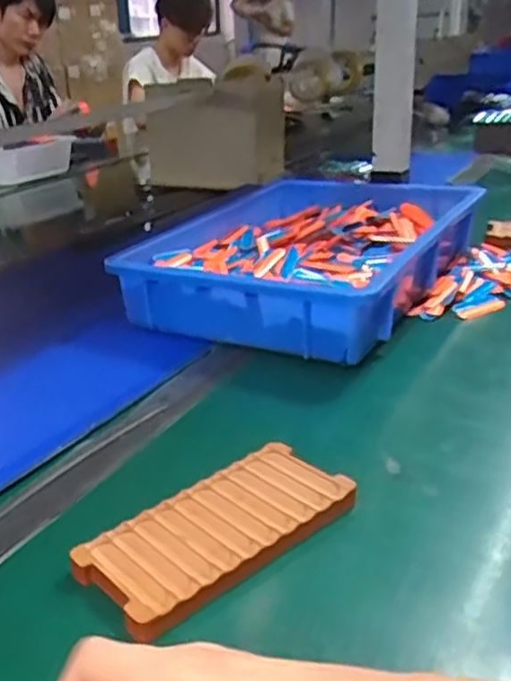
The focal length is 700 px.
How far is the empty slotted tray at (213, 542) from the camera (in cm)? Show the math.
Edge pixels: (126, 627), (350, 477)
Real size ≈ 16.6 cm
Apparent size = √((350 - 126)² + (627 - 477)²) = 270 px
Distance from the camera = focal length · real size / apparent size = 700 · 16.6 / 270 = 43.0 cm
